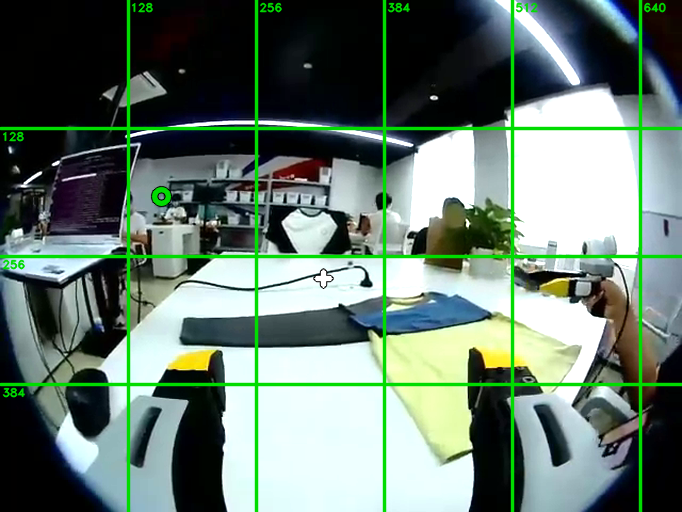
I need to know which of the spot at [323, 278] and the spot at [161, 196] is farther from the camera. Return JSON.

{"estimate": "spot at [161, 196]"}

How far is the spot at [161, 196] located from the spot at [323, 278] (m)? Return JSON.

{"estimate_m": 5.96}

